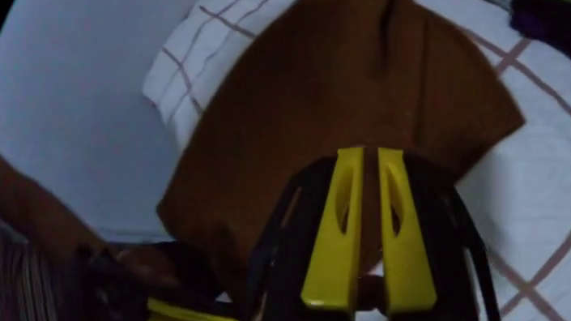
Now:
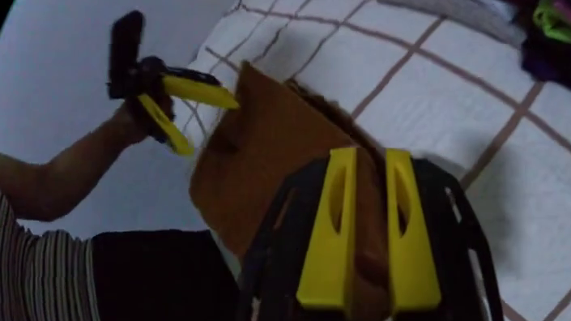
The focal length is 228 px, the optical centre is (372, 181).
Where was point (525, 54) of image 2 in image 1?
[513, 13]
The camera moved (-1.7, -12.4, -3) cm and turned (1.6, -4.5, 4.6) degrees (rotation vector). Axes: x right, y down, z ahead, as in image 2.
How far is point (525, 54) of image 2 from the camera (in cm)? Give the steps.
Match in image 1: (513, 13)
Lens distortion: too large to triangulate
Depth by eye: about 38.6 cm
